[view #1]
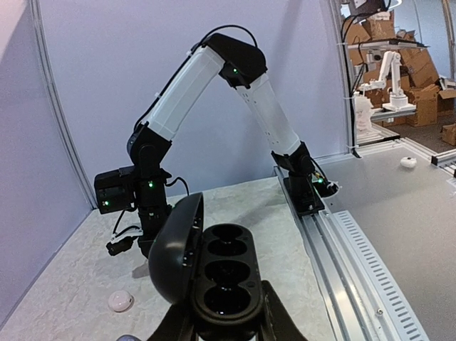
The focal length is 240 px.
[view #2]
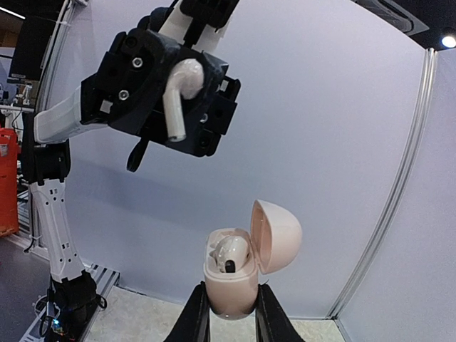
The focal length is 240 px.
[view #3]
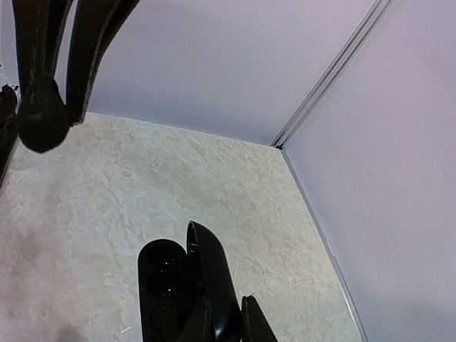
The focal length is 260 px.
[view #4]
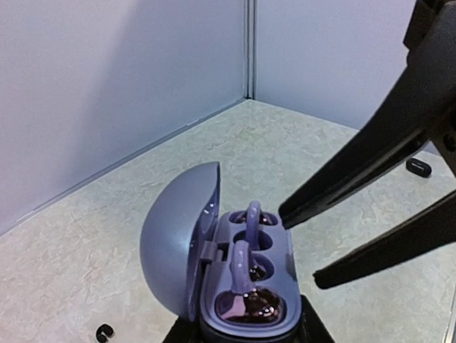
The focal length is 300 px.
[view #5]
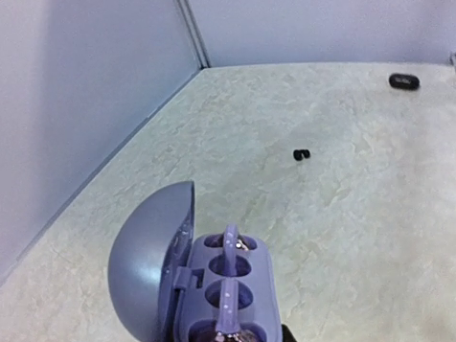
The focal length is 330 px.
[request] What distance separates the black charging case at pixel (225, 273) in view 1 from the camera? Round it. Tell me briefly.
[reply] 0.09 m.
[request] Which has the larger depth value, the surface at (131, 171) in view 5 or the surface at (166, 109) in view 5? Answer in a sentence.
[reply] The surface at (166, 109) in view 5 sits farther back.
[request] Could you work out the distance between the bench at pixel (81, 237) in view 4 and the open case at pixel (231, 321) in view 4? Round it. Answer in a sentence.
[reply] They're about 0.50 m apart.
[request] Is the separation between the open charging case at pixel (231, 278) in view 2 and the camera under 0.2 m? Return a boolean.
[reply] True
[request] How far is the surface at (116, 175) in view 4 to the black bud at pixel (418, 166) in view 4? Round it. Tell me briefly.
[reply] 0.69 m or so.
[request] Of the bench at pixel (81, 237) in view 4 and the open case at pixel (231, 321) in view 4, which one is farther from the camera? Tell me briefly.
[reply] Looks like the bench.
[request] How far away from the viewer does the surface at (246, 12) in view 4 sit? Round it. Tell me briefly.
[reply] Looks like 0.89 m.
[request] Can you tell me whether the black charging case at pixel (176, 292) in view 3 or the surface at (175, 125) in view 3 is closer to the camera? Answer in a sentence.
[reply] The closer one is the black charging case at pixel (176, 292) in view 3.
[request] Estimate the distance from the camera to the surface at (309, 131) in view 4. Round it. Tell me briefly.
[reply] Roughly 0.79 m.
